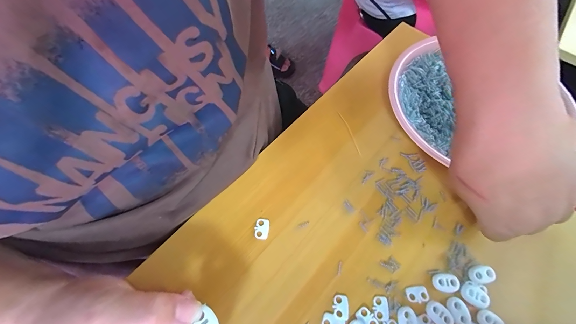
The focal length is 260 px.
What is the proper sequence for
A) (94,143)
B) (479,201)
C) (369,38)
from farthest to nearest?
(369,38)
(479,201)
(94,143)

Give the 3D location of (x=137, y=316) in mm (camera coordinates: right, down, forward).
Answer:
(-85, 87, 148)

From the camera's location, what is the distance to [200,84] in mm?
185

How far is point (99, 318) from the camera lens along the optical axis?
0.482 feet

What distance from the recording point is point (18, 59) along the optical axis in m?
0.12

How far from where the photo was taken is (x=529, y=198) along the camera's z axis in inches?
6.75

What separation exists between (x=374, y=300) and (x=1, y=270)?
0.29 m

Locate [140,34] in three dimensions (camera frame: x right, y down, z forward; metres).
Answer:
(-0.082, -0.071, 0.146)

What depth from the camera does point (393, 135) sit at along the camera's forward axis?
11.59 inches

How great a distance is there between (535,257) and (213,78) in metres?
0.36

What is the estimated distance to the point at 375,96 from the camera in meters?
0.32

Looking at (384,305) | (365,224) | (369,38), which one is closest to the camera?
(384,305)

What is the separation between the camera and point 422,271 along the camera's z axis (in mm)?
234

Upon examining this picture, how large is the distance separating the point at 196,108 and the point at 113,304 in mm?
138

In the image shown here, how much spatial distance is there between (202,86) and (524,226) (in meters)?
0.25

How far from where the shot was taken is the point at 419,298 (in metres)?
0.22

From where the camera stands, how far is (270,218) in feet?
0.82

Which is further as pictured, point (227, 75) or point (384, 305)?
point (384, 305)

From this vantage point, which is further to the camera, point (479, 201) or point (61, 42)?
point (479, 201)

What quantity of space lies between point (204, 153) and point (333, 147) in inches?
5.34

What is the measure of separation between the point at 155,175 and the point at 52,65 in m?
0.10

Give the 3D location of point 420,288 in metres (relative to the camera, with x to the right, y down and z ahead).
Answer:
(0.114, 0.109, 0.225)
